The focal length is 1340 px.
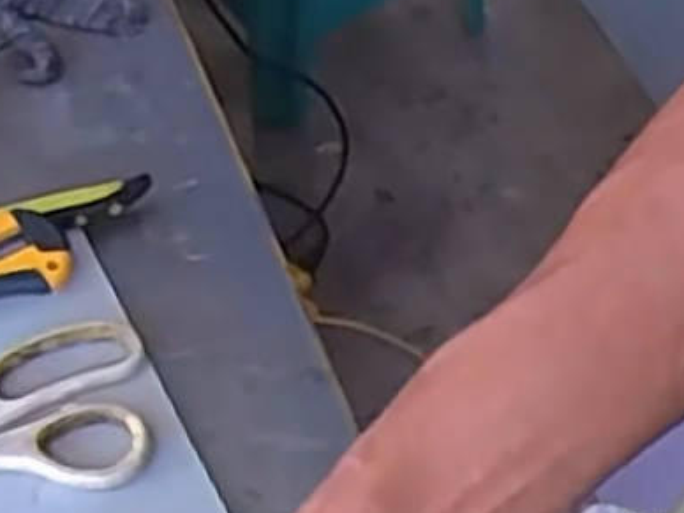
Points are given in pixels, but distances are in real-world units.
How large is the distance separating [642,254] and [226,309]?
281mm

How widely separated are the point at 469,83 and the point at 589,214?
1417 millimetres

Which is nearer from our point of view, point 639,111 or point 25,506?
point 25,506

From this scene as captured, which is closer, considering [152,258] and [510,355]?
[510,355]

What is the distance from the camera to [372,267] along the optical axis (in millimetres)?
1603

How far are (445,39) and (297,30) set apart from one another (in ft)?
0.70

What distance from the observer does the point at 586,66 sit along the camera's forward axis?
1843 millimetres

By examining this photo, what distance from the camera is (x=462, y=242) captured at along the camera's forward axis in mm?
1651

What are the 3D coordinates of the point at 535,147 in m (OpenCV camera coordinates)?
(0.246, -0.139, 1.742)

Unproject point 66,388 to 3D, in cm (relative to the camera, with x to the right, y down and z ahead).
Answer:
(-12.0, 5.8, 58.0)

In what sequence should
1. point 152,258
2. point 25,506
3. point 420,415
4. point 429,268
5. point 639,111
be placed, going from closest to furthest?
point 420,415, point 25,506, point 152,258, point 429,268, point 639,111

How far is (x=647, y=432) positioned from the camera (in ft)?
1.30

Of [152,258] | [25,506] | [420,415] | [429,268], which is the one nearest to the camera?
[420,415]

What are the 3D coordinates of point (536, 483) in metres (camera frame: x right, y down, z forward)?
(0.056, 0.065, 0.386)

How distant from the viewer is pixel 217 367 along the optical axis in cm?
60.6

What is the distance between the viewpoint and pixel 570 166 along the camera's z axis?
1.73 metres

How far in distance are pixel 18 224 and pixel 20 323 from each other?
4.7cm

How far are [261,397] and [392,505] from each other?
23.0 cm

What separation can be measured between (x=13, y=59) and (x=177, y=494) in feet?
0.94

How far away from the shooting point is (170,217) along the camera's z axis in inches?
26.15

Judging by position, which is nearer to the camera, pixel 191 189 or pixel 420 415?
pixel 420 415

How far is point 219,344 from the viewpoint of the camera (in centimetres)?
61.6

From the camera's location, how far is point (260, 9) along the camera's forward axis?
1631mm
